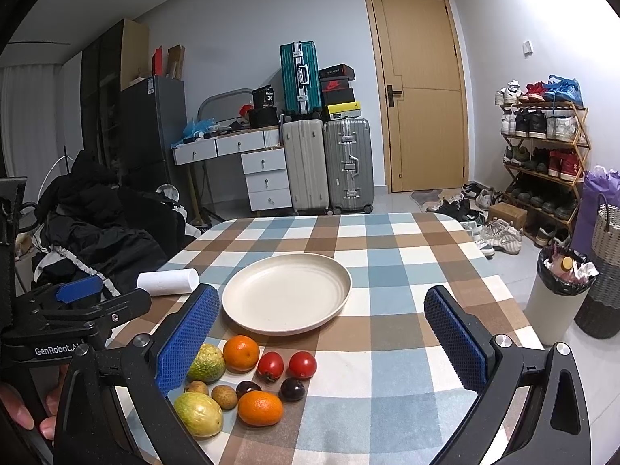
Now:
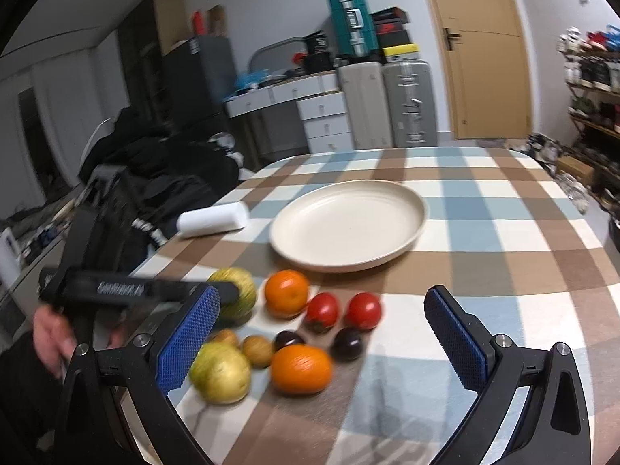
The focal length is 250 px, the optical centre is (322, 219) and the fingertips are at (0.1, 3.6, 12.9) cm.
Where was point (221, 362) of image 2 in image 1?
[200, 405]
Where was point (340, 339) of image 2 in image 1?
[285, 386]
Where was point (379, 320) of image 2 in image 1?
[314, 371]
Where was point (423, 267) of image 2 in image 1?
[348, 329]
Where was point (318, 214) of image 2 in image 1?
[261, 283]
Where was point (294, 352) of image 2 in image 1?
[255, 395]
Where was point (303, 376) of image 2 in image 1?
[263, 412]
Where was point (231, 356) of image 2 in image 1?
[207, 400]
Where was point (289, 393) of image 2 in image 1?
[254, 425]
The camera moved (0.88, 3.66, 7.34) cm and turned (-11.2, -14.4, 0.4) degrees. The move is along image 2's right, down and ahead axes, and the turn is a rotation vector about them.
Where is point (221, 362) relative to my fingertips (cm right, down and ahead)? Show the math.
Match in image 1: (200, 405)
Lens distortion: too large to triangulate
Depth by eye ≈ 14.9 cm
Right of the camera ≈ -7.3 cm
Down from the camera ≈ 10.4 cm
From the fingertips = (right, down, depth) − fingertips = (-7.3, 10.4, 14.9) − (0.1, 3.6, 12.9) = (-7.4, 6.8, 2.0) cm
Between the fingers? no
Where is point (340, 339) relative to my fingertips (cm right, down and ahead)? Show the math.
Match in image 1: (285, 386)
Lens distortion: too large to triangulate
Depth by eye ≈ 18.1 cm
Right of the camera ≈ 1.4 cm
Down from the camera ≈ 9.5 cm
From the fingertips = (right, down, depth) − fingertips = (1.4, 9.5, 18.1) − (0.1, 3.6, 12.9) = (1.3, 5.9, 5.2) cm
Between the fingers? no
